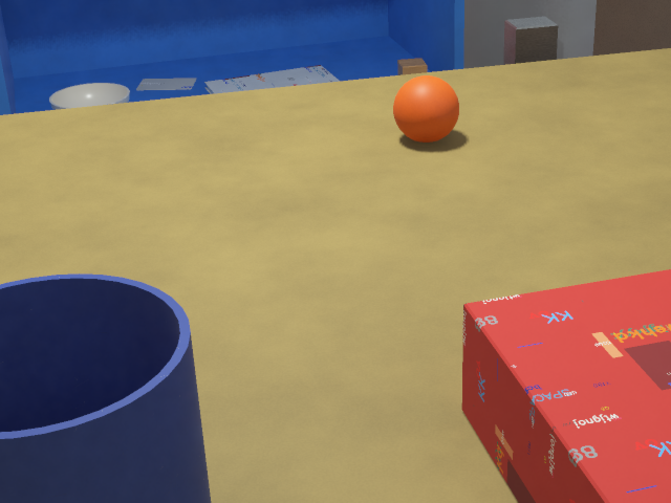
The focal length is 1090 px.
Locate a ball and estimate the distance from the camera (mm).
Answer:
(426,109), 636 mm

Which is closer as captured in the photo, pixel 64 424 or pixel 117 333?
pixel 64 424

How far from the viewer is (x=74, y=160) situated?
2.157 feet

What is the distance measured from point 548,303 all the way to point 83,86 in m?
1.327

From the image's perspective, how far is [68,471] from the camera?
0.948ft

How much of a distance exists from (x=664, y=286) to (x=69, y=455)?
22.3 cm

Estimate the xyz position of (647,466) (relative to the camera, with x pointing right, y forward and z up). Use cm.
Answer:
(8.8, 30.7, -6.1)

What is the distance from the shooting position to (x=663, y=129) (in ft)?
2.183

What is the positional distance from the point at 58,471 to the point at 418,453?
148 millimetres

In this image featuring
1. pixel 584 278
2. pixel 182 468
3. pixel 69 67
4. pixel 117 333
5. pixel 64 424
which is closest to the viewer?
pixel 64 424

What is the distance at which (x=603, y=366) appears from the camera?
353 mm

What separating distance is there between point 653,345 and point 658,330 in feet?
0.033

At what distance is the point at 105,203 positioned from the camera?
0.600 meters

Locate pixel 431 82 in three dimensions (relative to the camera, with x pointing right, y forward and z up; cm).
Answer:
(5.6, 64.1, 9.9)

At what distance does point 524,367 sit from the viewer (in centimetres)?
35.5

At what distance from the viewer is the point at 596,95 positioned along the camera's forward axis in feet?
2.375

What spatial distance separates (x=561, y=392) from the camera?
341 millimetres

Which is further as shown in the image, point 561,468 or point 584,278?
point 584,278
